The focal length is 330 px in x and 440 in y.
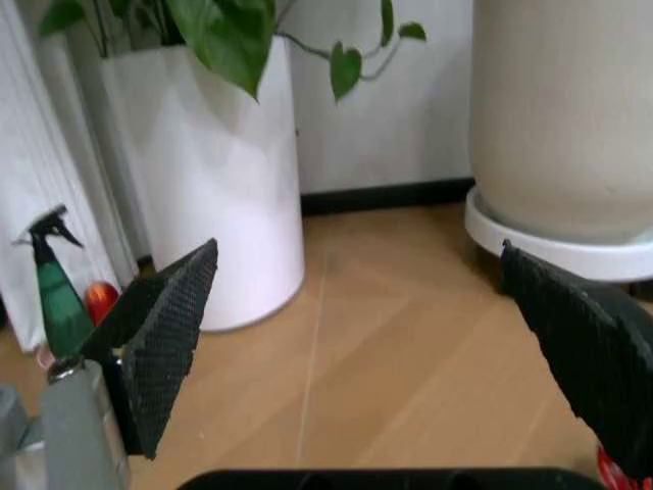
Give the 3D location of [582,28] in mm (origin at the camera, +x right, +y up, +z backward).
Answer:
(373, 235, -467)

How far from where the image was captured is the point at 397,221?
99.4 cm

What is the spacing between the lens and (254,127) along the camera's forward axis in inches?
23.21

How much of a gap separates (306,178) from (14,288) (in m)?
0.74

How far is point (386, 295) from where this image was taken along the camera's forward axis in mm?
709

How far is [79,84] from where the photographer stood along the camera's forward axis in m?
0.74

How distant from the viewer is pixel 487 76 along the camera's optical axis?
61.5 centimetres

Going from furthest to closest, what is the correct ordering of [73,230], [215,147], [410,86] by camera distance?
[410,86] > [73,230] > [215,147]

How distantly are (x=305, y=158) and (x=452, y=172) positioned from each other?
0.47 metres

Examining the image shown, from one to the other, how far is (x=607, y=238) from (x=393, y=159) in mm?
591

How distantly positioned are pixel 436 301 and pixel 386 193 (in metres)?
0.45

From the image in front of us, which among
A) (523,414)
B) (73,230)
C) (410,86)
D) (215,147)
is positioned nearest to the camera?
(523,414)

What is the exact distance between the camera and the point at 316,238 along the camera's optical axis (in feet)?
3.18

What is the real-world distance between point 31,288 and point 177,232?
348 mm

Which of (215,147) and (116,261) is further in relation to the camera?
(116,261)

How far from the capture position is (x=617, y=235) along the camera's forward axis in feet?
1.77

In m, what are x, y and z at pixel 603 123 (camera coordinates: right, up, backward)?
(0.418, 0.138, -0.482)

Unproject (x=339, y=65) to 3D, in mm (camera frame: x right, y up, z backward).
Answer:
(27, 217, -528)

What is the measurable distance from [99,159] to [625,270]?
108.2 cm

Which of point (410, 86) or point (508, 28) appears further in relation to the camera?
point (410, 86)

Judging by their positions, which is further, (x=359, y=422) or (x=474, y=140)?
(x=474, y=140)

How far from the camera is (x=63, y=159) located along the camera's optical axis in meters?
0.67

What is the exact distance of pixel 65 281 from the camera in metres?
0.64
